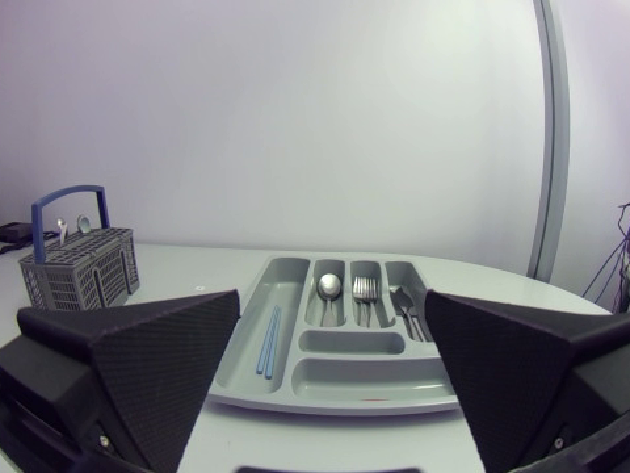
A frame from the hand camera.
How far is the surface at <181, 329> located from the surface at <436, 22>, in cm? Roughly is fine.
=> 92 centimeters
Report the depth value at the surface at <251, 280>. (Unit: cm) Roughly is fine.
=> Maybe 61 centimeters.
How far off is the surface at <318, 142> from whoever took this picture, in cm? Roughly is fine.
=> It's 75 centimeters away.
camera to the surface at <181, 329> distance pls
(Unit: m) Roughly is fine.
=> Around 0.07 meters.
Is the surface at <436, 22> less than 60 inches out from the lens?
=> Yes.
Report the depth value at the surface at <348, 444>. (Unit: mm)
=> About 232 millimeters from the camera.
